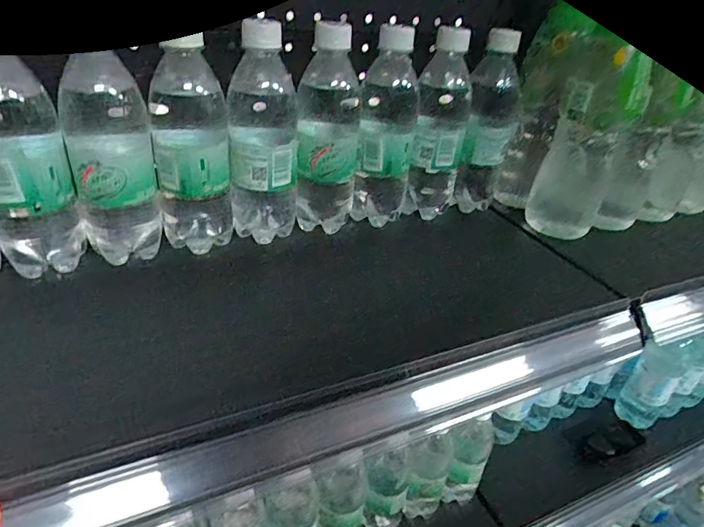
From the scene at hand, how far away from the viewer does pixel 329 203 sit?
47.7 centimetres

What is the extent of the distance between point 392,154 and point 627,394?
0.621 metres

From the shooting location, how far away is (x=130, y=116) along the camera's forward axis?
362mm

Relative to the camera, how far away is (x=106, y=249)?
15.86 inches

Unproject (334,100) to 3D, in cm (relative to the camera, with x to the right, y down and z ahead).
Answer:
(-1.5, -14.0, 41.3)

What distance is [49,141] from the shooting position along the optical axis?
34.1 cm

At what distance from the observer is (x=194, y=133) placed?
14.78 inches

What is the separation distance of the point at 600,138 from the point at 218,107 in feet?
1.262

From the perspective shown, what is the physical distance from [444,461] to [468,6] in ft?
1.709

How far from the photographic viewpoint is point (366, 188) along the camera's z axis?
0.482 m

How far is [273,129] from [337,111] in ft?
0.194

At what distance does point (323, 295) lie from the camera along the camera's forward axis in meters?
0.524

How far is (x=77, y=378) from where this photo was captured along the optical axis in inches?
17.53

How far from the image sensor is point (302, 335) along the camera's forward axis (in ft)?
1.755

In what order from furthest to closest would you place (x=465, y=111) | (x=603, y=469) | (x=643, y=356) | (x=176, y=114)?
(x=603, y=469)
(x=643, y=356)
(x=465, y=111)
(x=176, y=114)

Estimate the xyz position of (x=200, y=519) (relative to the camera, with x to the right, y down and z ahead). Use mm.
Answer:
(-161, 273, 512)

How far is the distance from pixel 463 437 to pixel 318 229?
0.322 meters

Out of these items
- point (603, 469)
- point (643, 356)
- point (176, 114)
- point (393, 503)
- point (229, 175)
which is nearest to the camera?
point (176, 114)

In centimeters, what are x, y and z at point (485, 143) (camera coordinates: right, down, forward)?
(14.1, -12.7, 50.7)

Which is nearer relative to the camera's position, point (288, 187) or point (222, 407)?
point (288, 187)

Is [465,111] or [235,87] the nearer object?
[235,87]

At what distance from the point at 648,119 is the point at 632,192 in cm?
8.5
